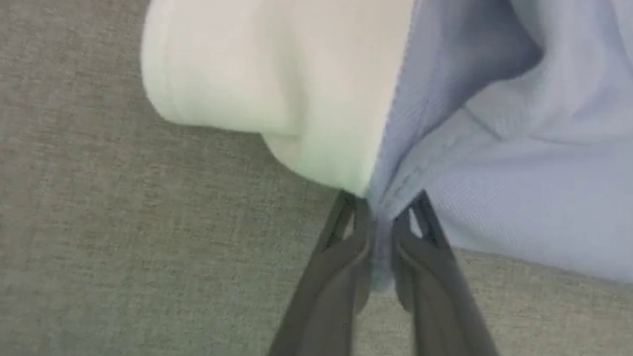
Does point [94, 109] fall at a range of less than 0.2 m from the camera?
yes
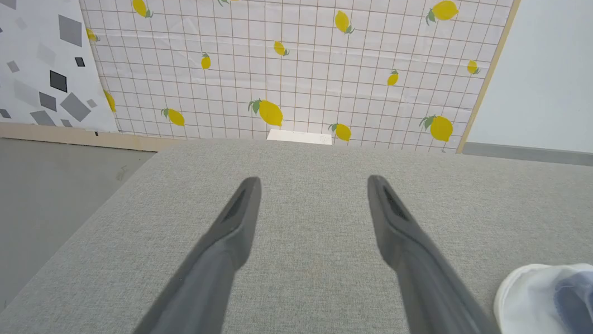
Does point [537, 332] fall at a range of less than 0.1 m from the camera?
no
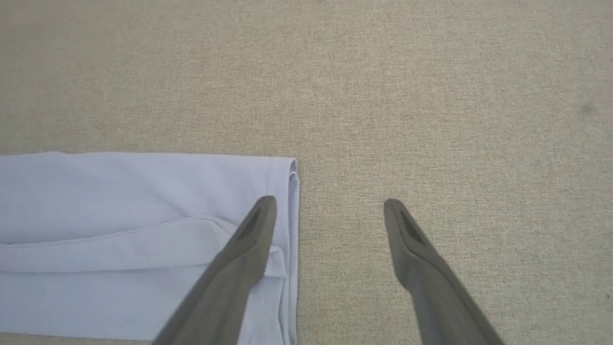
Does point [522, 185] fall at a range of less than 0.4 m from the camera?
yes
